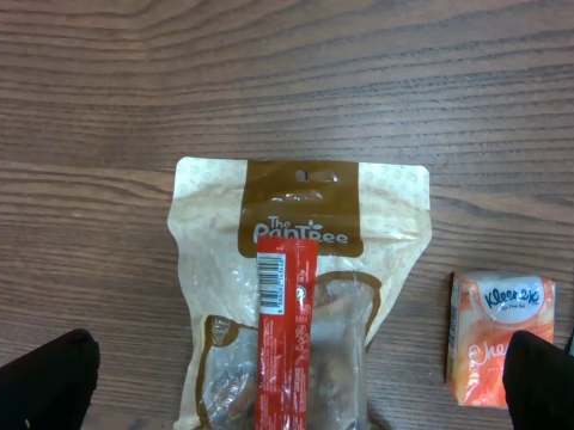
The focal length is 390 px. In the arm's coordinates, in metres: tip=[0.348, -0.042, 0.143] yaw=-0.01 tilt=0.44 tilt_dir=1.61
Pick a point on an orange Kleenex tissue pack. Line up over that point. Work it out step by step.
Orange Kleenex tissue pack: pixel (504, 302)
Going straight down, the gripper lands at: (299, 275)
Offset right in the picture ~ 0.114 m
Offset up in the picture ~ -0.015 m
Picture right, in the arm's axes = (cos(yaw), sin(yaw)) = (cos(-0.01), sin(-0.01)) = (1.000, -0.010)
Picture up, in the arm's axes = (-sin(yaw), cos(yaw)) = (0.010, 1.000)
Move = offset right * picture right + offset up * picture up = 0.114 * (1.000, -0.010) + (-0.015) * (0.010, 1.000) = (0.114, -0.016) m
Goal = tip + move = (0.348, -0.042) + (0.114, -0.016) = (0.462, -0.058) m
Distance to move = sqrt(0.114**2 + (-0.016)**2) = 0.115 m
Lined up before the move (within 0.02 m)? 0.115 >= 0.02, so no
